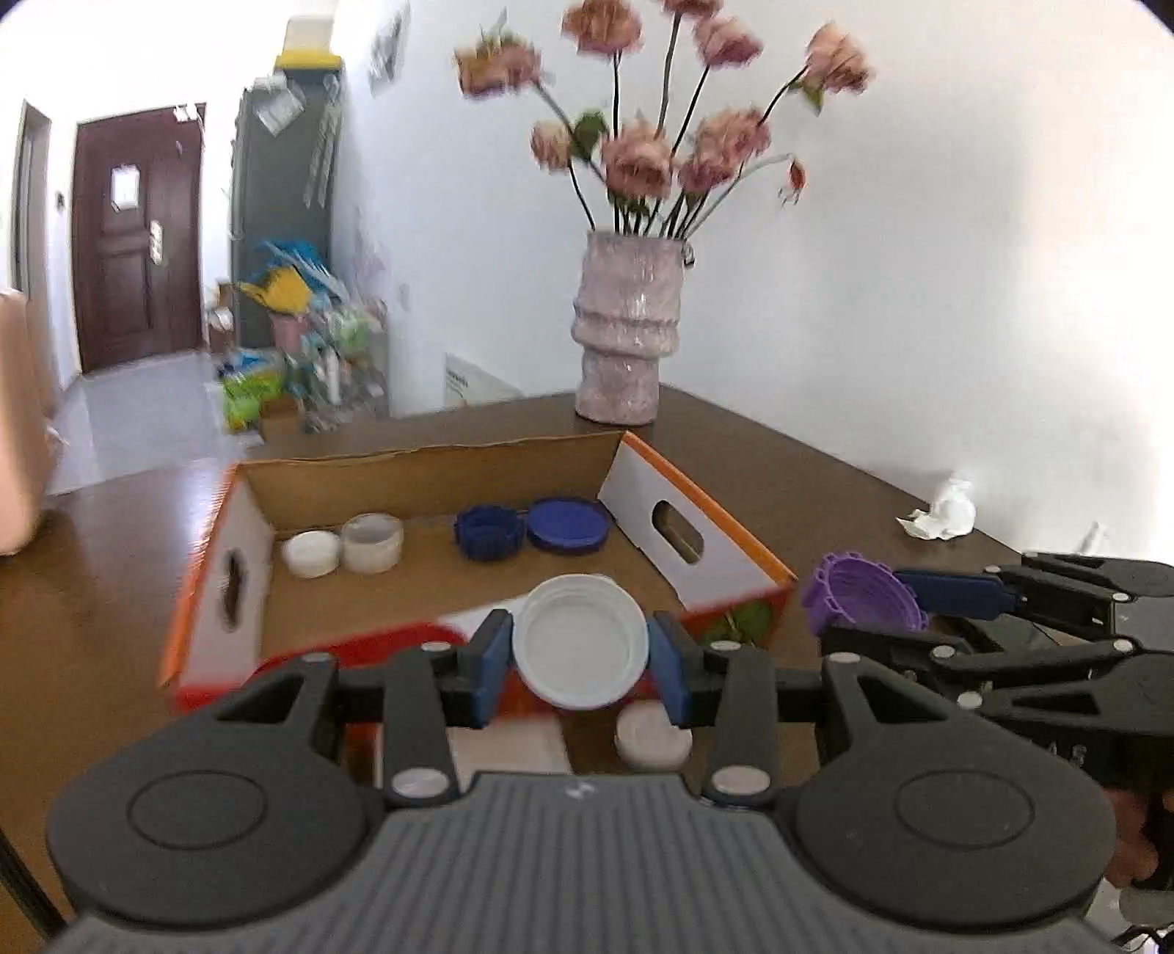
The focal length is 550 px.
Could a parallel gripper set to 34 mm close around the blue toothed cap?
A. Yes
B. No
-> B.
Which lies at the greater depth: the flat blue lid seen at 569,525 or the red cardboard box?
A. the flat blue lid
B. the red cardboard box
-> A.
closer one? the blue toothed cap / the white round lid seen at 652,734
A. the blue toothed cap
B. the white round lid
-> B.
